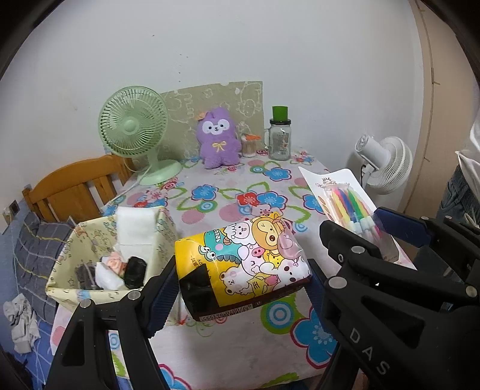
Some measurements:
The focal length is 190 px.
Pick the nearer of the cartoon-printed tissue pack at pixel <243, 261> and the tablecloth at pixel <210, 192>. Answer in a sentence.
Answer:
The nearer to the camera, of the cartoon-printed tissue pack at pixel <243, 261> and the tablecloth at pixel <210, 192>, is the cartoon-printed tissue pack.
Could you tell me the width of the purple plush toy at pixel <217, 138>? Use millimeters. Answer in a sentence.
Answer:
The real width of the purple plush toy at pixel <217, 138> is roughly 129 mm.
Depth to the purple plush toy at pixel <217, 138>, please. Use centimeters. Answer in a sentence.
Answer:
From the lens, the purple plush toy at pixel <217, 138> is about 56.5 cm away.
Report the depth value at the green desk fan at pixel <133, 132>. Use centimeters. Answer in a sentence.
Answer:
The green desk fan at pixel <133, 132> appears at a camera distance of 40.6 cm.
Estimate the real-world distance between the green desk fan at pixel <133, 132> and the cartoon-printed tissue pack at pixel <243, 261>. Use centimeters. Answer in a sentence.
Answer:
The green desk fan at pixel <133, 132> and the cartoon-printed tissue pack at pixel <243, 261> sit about 48.4 cm from each other.
